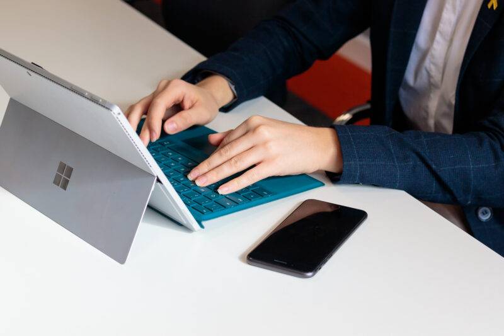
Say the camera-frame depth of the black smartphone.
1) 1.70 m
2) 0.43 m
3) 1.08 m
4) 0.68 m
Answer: 3)
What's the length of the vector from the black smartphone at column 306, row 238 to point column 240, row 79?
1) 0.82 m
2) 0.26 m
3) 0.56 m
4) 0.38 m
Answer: 4)
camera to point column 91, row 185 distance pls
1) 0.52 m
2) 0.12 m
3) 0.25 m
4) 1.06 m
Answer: 4)
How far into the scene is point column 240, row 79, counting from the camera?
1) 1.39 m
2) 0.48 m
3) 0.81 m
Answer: 1)
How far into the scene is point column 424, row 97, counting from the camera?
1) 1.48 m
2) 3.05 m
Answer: 1)
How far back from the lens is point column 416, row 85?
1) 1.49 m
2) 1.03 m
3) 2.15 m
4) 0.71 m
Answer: 1)
